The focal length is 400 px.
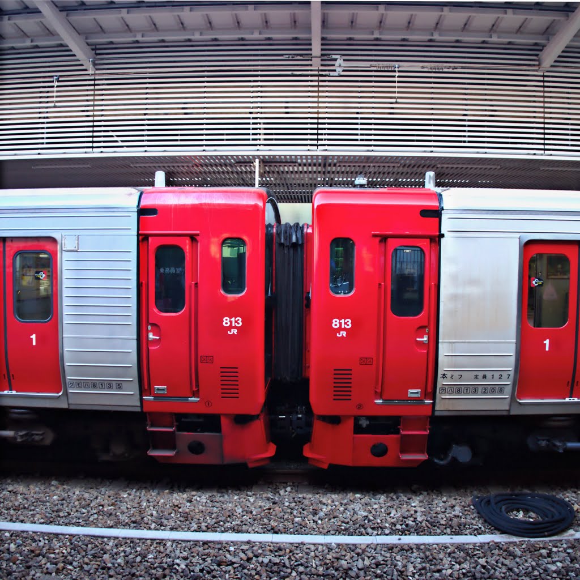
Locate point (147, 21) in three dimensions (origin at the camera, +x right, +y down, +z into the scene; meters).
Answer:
(-2.64, -4.97, 7.48)

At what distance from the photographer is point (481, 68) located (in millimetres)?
7699

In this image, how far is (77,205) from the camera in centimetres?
450

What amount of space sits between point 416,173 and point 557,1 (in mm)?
3445

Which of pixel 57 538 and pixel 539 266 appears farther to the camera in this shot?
pixel 539 266

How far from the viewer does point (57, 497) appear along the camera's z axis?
446 centimetres

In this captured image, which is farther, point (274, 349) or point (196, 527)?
point (274, 349)

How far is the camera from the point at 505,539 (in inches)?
141

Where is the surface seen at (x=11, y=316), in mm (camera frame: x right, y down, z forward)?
(-3204, 302, 4629)

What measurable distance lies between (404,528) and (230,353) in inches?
95.1

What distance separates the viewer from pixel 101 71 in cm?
789

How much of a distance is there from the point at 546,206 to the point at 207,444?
4590 millimetres

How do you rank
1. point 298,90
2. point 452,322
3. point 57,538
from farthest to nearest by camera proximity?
point 298,90 → point 452,322 → point 57,538

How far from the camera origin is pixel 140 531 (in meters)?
3.64

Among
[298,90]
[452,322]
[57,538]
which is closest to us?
[57,538]

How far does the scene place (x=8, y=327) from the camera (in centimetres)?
464

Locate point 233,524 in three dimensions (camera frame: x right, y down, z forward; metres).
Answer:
(-0.54, 2.24, 3.85)

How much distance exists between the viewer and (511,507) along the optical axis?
13.9 feet

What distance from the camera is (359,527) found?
3861mm

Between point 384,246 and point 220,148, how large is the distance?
4.19 m

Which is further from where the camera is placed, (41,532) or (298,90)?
(298,90)

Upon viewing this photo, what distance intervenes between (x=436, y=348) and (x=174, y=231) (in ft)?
10.2

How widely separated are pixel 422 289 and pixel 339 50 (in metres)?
5.52
